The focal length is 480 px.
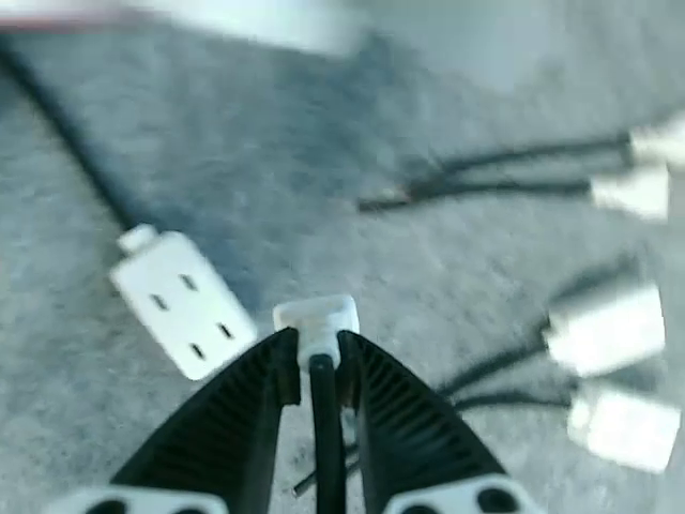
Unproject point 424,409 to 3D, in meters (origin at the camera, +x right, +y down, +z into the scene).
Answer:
(0.014, 0.031, 0.099)

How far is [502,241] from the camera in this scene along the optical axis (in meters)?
0.229

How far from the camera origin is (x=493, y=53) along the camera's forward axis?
0.738 feet

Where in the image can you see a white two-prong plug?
(316, 319)

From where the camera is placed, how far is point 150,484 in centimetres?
7.8

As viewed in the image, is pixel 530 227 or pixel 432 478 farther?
pixel 530 227

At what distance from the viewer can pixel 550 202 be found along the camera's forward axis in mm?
235

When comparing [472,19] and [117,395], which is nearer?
[117,395]

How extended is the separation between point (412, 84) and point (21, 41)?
0.153 m

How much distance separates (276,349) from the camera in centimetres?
11.8

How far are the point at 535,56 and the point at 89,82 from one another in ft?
0.637

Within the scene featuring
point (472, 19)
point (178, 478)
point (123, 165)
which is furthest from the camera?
point (472, 19)

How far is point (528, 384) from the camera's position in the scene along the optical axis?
23.6cm

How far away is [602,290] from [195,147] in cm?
19.9

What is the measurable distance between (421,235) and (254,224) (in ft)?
0.244

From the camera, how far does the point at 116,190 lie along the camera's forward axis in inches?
7.30

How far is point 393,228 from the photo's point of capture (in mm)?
215

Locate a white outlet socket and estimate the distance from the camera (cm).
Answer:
(183,305), 17.5 cm

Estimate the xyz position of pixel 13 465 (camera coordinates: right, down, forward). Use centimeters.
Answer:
(-12.8, 7.7, 17.9)
